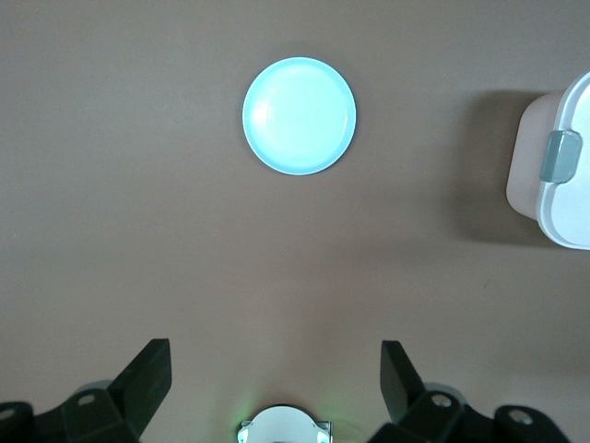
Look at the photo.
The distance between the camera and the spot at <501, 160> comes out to 23.7in.
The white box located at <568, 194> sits 18.1in from the camera.
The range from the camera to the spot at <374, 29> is 22.2in.
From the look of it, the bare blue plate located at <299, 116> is 23.3in from the camera.
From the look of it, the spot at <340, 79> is 22.4in from the camera.
